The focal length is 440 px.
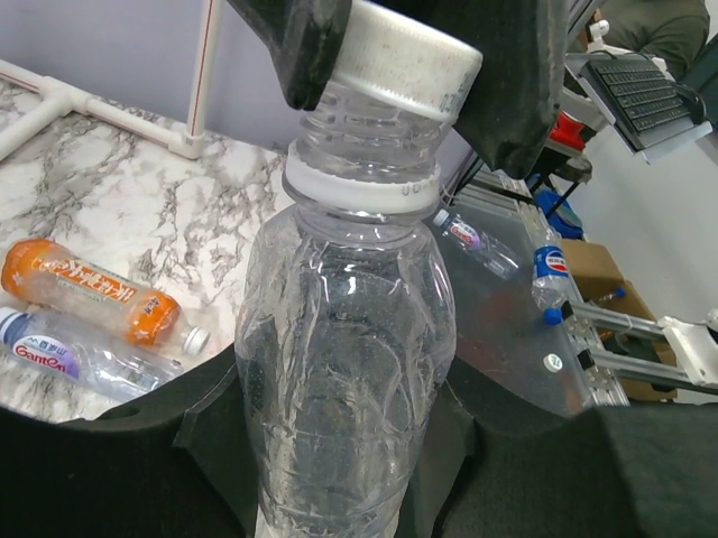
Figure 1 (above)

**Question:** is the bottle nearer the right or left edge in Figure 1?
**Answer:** left

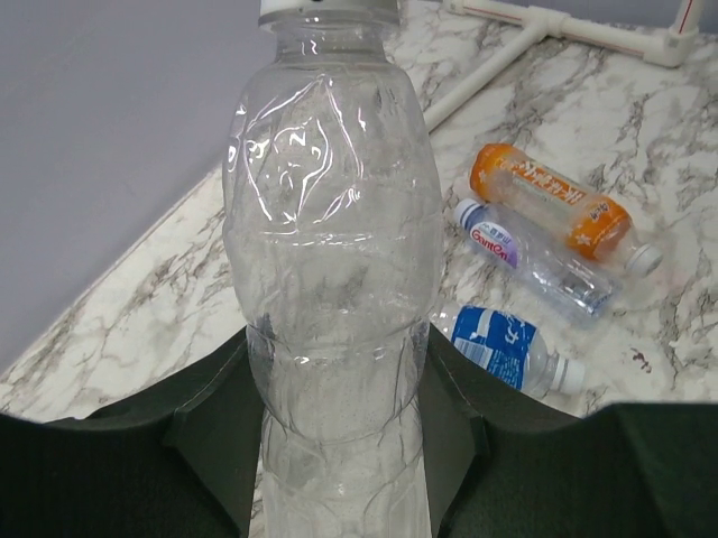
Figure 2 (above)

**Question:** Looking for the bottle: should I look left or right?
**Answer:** right

